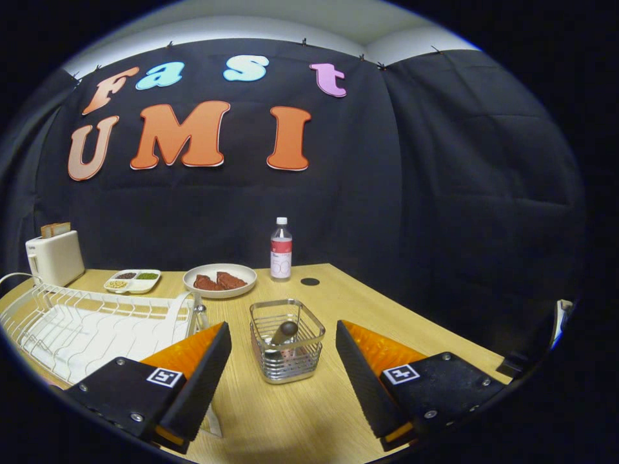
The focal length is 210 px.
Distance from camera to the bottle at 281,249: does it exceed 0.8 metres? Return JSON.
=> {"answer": false}
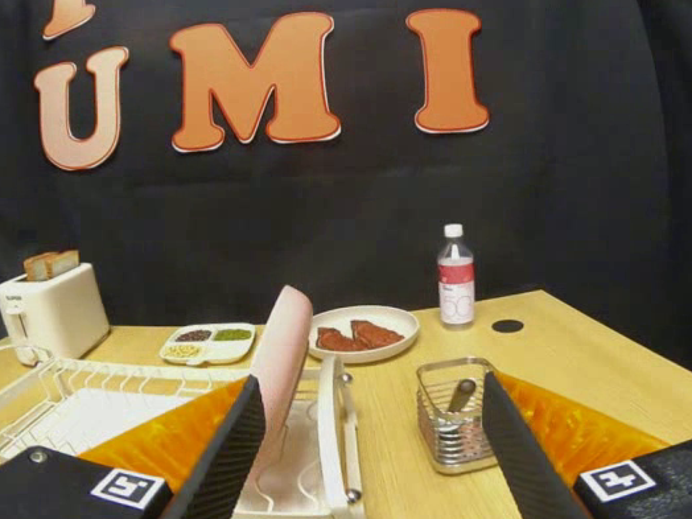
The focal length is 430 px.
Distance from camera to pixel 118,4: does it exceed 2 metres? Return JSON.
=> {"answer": false}
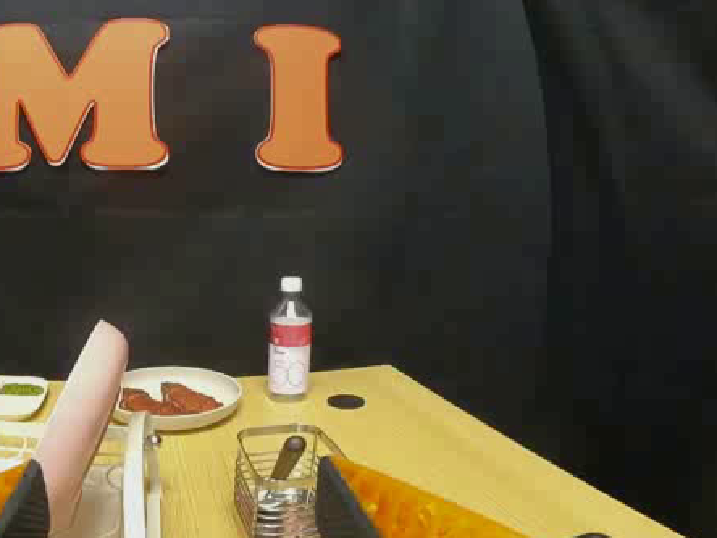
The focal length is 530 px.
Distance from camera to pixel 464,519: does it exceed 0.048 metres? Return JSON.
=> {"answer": true}
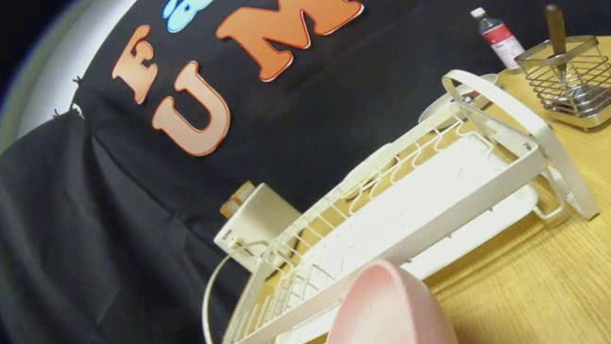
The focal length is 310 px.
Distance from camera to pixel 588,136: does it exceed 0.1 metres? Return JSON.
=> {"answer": true}
